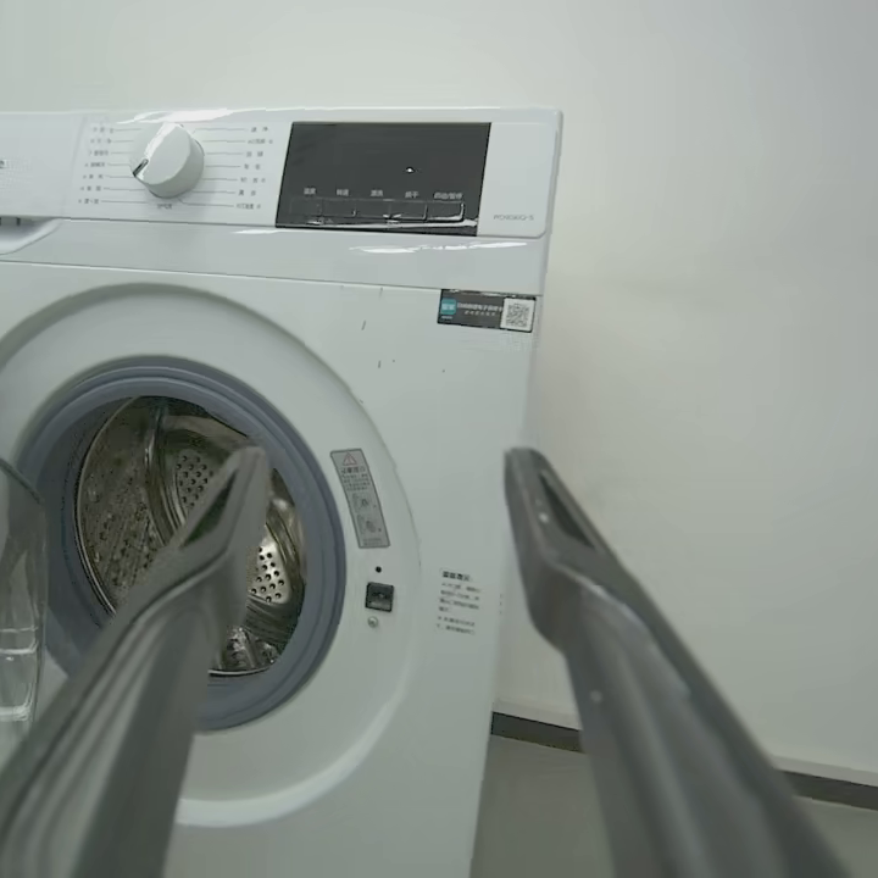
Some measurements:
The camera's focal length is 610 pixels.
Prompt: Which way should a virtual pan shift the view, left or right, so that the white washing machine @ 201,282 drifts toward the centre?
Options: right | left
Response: left

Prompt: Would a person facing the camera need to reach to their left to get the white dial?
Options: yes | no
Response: no

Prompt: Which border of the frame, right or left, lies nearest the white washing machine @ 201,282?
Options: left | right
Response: left

